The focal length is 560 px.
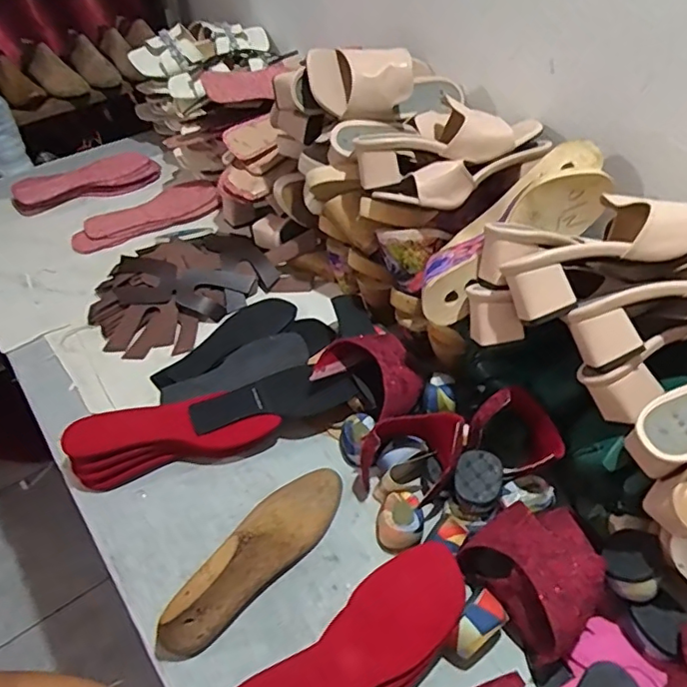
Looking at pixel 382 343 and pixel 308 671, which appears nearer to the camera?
pixel 308 671

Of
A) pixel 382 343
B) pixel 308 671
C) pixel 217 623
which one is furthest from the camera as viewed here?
pixel 382 343

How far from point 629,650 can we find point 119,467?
0.58m

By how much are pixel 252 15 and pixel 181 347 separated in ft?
2.57

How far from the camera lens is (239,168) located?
2.997 feet

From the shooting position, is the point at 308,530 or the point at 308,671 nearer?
the point at 308,671

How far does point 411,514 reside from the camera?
1.986 feet

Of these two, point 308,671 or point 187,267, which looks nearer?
point 308,671

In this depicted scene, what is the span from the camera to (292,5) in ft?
3.97

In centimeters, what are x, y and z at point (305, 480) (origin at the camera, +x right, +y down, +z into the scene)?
(-4.5, 16.2, 65.9)

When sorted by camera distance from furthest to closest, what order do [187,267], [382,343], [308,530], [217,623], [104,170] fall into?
[104,170] > [187,267] > [382,343] > [308,530] > [217,623]

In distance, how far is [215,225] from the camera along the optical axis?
103.6 centimetres

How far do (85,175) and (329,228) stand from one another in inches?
22.57

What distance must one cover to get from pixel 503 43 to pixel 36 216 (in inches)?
35.84

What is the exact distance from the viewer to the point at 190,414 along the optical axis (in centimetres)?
70.2

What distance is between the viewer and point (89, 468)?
662 mm

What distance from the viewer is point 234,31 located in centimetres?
115.7

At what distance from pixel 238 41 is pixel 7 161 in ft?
1.93

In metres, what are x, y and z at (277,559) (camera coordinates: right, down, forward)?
(-0.069, 0.225, 0.584)

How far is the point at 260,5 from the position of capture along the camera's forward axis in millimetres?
1174

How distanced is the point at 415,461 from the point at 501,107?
0.49 m

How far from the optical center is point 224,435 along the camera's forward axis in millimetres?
686

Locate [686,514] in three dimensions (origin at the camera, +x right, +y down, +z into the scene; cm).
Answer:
(29.1, 14.5, 46.5)
